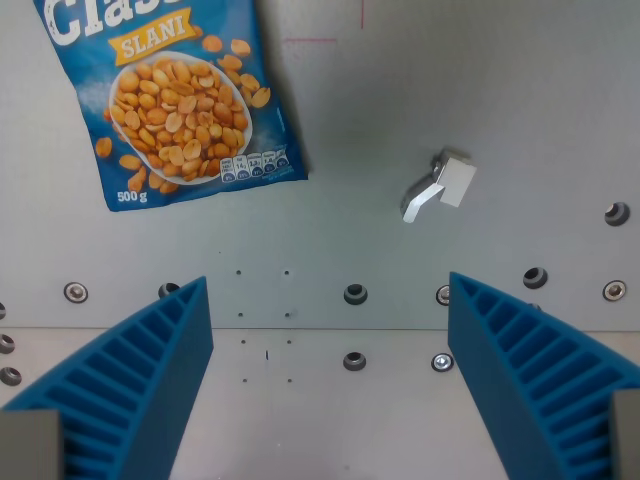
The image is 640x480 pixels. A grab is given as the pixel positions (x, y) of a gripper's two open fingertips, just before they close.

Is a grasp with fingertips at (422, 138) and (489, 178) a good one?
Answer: Yes

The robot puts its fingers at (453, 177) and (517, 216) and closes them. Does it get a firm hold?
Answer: No

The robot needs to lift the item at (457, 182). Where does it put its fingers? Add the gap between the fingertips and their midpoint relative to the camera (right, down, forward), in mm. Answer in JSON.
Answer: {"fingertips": [[409, 168], [463, 209]], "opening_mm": 49, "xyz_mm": [78, -40, 418]}

